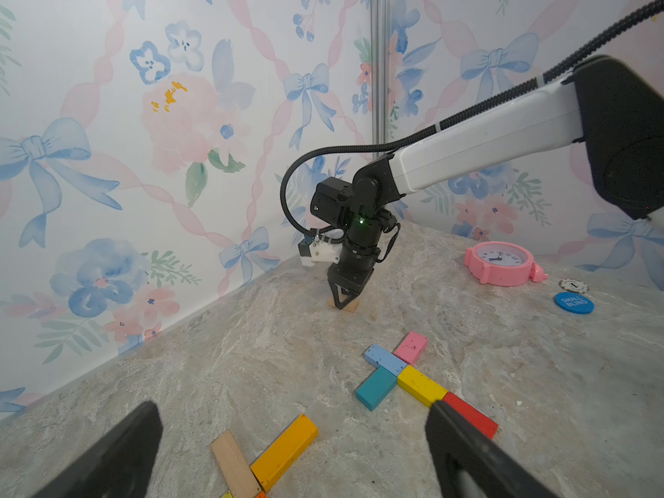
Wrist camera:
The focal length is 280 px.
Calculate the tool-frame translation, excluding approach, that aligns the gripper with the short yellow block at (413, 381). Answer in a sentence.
The gripper should go 0.169 metres to the right and 0.245 metres down.
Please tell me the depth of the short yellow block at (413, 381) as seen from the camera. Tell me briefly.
Somewhere near 0.400 metres.
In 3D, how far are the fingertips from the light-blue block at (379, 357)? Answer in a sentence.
That's about 0.386 metres.
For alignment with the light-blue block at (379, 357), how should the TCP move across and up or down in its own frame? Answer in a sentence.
The in-plane displacement from the gripper axis to the light-blue block at (379, 357) amounts to 0.134 metres to the right and 0.249 metres down.
